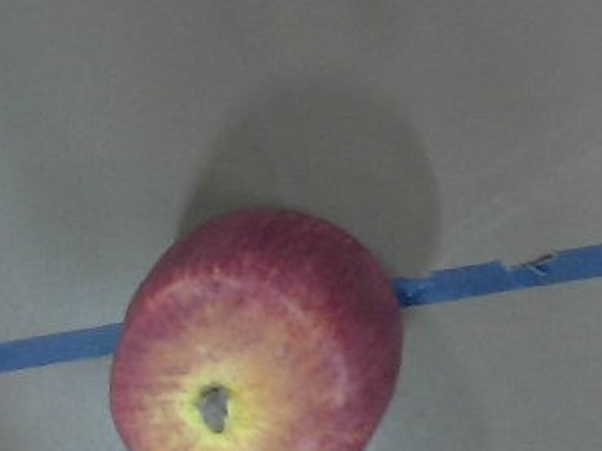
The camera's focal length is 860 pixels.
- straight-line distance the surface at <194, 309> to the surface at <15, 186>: 3.5 inches.
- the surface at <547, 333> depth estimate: 10.0 inches.
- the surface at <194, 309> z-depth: 7.9 inches.
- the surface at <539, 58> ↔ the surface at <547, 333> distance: 3.2 inches.
